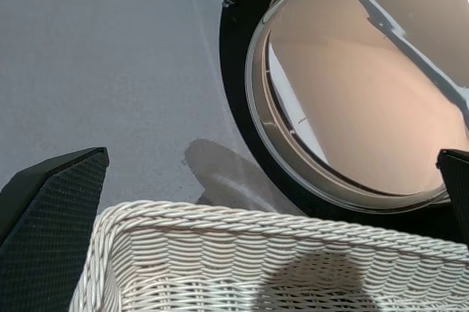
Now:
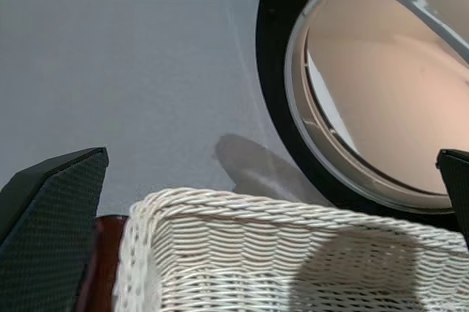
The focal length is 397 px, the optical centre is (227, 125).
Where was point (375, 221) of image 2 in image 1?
[329, 225]
